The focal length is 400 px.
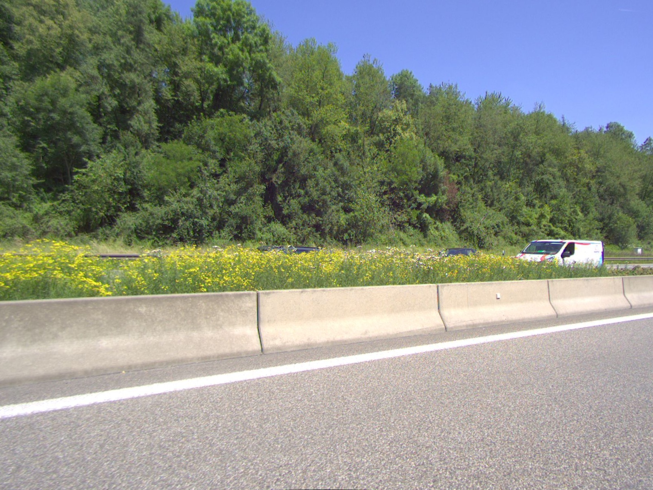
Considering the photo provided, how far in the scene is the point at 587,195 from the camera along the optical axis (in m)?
64.2

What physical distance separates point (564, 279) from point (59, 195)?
3233cm

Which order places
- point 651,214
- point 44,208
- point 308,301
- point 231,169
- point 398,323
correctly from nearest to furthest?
point 308,301, point 398,323, point 44,208, point 231,169, point 651,214

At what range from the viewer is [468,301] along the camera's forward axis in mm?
7876

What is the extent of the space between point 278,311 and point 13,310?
10.0 ft

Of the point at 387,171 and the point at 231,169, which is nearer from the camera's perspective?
the point at 231,169

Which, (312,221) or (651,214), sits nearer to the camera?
(312,221)

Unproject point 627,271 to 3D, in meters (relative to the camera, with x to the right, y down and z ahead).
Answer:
(9.65, 0.81, 12.80)

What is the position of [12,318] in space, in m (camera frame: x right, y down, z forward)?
(-3.33, 0.75, 4.29)

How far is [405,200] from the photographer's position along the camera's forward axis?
45707 millimetres

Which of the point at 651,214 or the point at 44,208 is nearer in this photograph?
the point at 44,208

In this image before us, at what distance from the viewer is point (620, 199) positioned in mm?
78701

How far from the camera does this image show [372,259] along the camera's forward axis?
310 inches

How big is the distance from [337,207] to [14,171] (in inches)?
964

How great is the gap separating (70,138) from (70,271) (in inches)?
1093

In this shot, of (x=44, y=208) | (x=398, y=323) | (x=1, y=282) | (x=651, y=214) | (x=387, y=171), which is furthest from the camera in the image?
(x=651, y=214)

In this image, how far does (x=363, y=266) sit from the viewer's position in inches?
295

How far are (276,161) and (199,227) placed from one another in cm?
985

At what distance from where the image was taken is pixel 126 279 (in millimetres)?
5655

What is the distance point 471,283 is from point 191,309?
5402 millimetres

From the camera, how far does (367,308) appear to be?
663cm

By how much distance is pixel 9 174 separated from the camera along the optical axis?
27.0 m

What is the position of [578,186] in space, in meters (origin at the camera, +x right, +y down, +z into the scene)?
(41.37, -9.22, 65.89)
